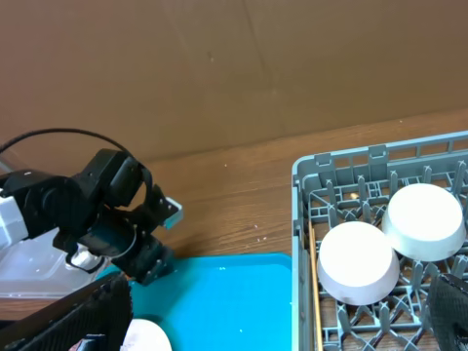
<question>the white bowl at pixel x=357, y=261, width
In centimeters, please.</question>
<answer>Somewhere near 10.7 centimeters.</answer>
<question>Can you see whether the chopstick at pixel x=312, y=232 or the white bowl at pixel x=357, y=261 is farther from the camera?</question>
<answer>My answer is the chopstick.</answer>
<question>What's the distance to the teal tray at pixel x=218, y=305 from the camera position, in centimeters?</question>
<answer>Around 53.1 centimeters.</answer>
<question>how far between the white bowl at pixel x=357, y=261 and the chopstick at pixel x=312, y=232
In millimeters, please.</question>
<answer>Somewhere around 145 millimeters.</answer>
